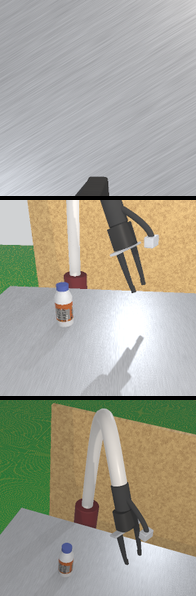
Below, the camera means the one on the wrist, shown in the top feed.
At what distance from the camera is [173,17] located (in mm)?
195

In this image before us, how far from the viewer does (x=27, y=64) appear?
22.3cm

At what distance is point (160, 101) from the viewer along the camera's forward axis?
0.191 m

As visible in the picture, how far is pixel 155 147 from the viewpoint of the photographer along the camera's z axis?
189 millimetres

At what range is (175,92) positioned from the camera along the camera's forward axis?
0.189 meters

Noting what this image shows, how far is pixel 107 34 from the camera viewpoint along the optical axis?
0.682 feet

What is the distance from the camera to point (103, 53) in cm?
20.7

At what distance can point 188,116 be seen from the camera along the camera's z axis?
0.606 feet
